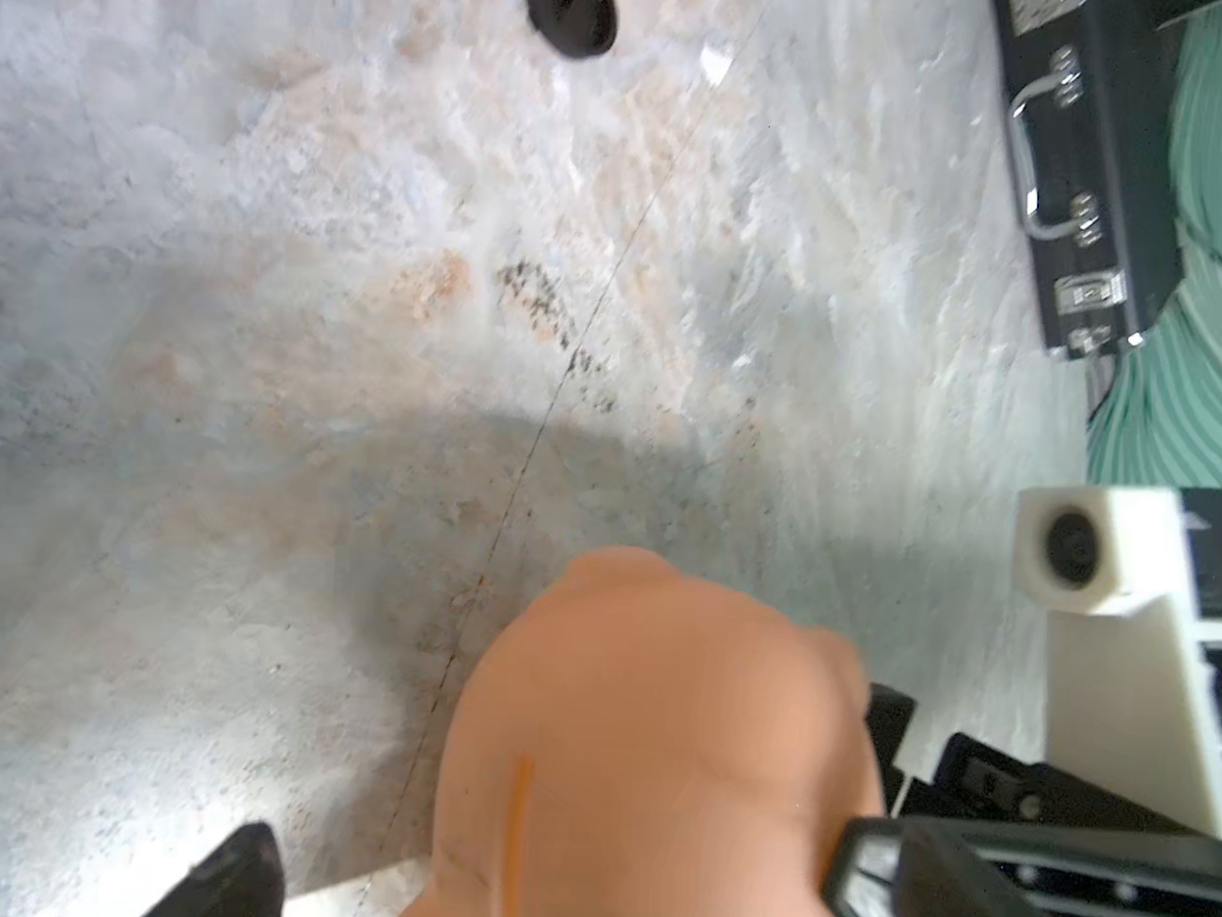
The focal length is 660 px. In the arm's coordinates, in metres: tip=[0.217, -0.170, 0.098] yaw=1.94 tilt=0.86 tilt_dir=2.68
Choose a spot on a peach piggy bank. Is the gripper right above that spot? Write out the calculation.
Peach piggy bank: pixel (656, 773)
Spot straight below the gripper: (346, 705)
Offset right in the image ~ 0.027 m
Offset up in the image ~ -0.001 m
Image right, in the arm's axes = (cos(yaw), sin(yaw)) = (cos(1.94), sin(1.94)) = (-0.361, 0.933)
Image up, in the arm's axes = (-sin(yaw), cos(yaw)) = (-0.933, -0.361)
Move = offset right * image right + offset up * image up = 0.027 * (-0.361, 0.933) + (-0.001) * (-0.933, -0.361) = (-0.009, 0.026) m
New position = tip + move = (0.217, -0.170) + (-0.009, 0.026) = (0.208, -0.144) m
Length of the move = sqrt((-0.009)**2 + 0.026**2) = 0.028 m
Lined up (within 0.02 m)? 0.028 >= 0.02, so no
